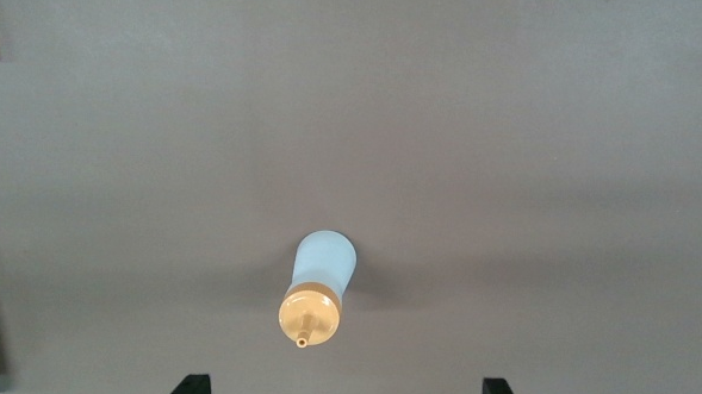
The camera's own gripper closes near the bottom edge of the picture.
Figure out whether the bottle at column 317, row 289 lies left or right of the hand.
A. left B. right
A
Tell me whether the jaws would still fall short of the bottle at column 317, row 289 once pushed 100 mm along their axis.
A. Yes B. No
A
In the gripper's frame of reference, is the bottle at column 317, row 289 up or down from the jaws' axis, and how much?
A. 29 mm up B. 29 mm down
B
